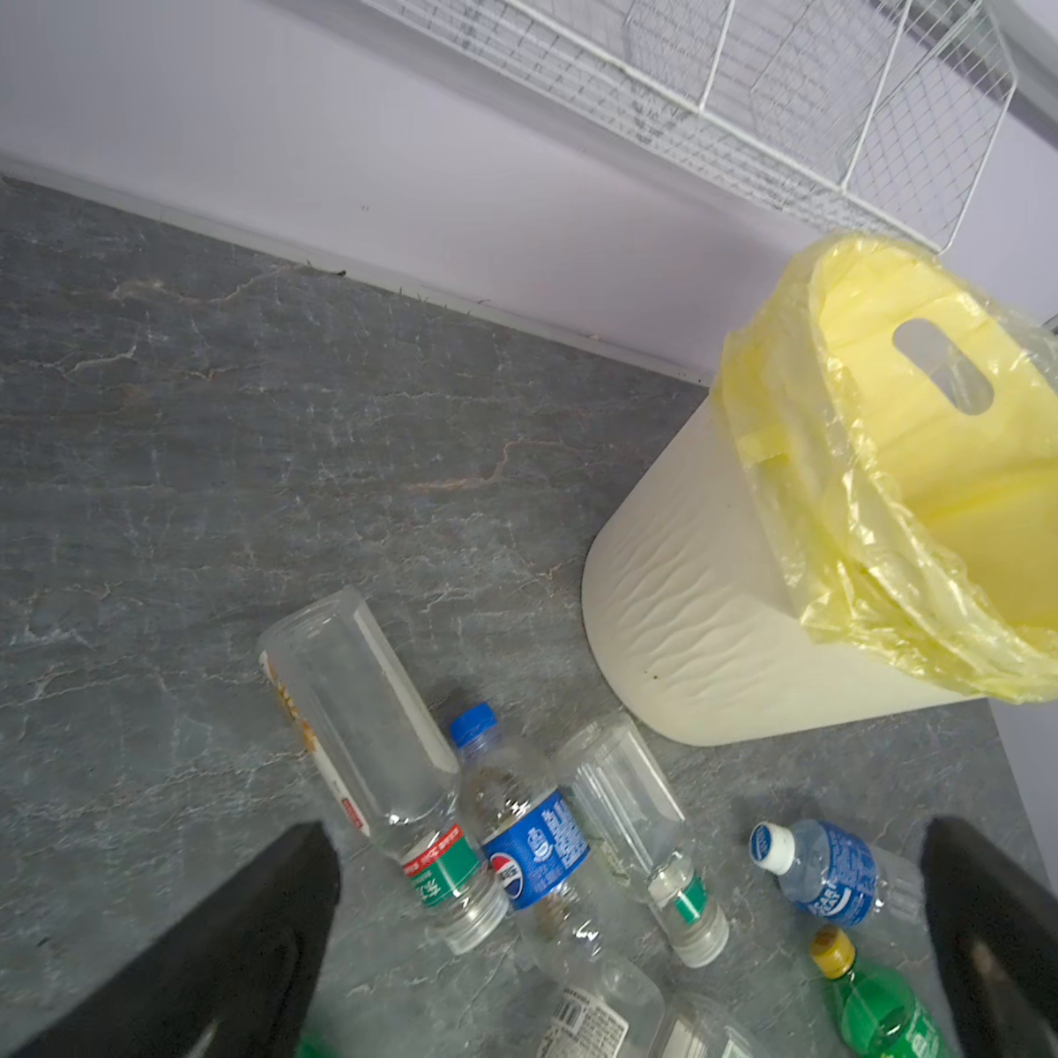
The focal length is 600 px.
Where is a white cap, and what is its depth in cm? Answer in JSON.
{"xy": [773, 839], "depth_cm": 45.3}
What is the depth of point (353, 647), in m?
0.348
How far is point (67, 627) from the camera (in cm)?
34.2
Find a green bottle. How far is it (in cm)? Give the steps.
Position in the image: (884, 1023)
Edge pixels: (832, 1017), (905, 980)
Apparent size = √((905 - 832)² + (1017 - 980)²) = 82 px
True size ≈ 6.0 cm
Distance from the camera = focal length × true size / apparent size = 600 × 6.0 / 82 = 43.9 cm
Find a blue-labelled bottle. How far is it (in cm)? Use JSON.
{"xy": [844, 879], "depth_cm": 44.7}
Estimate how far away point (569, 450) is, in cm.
57.7
